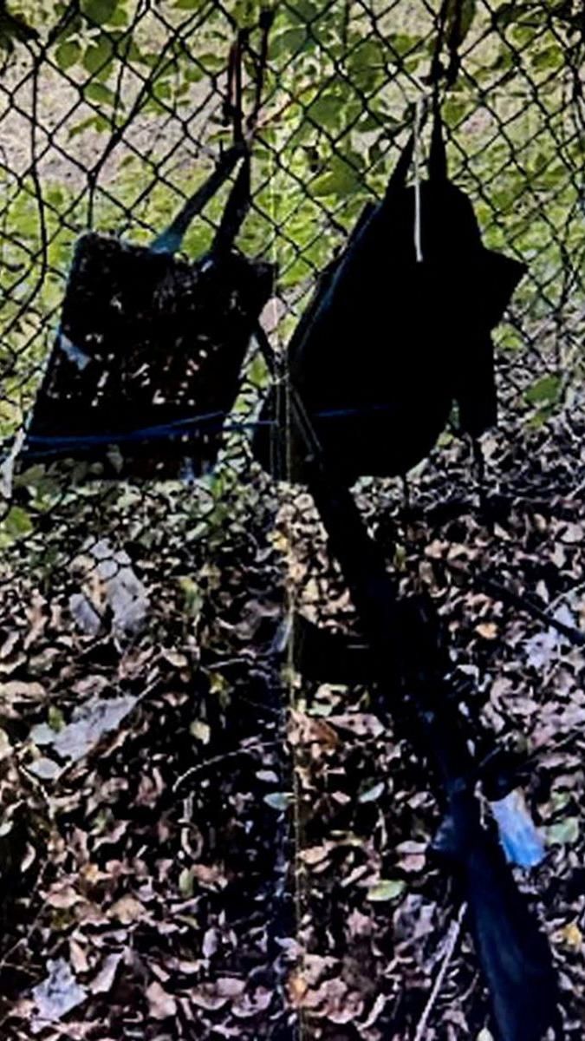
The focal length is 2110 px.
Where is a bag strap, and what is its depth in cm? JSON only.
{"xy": [243, 140], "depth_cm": 281.2}
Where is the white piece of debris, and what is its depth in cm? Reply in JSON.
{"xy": [88, 725], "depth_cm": 285.3}
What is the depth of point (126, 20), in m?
2.705
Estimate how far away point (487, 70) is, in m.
2.918
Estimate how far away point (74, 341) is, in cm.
282.8
